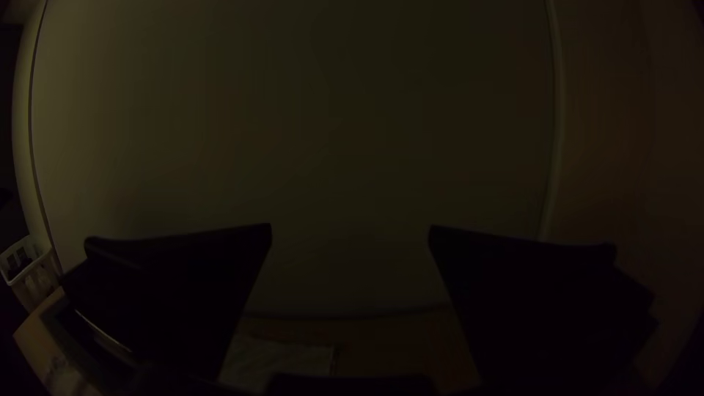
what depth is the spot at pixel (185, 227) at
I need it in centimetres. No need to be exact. 45 centimeters
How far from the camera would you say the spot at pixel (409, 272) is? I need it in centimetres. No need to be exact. 50 centimeters
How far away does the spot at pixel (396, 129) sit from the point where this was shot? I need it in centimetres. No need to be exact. 44 centimeters
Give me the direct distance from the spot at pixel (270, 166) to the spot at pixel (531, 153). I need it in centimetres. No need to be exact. 56 centimeters
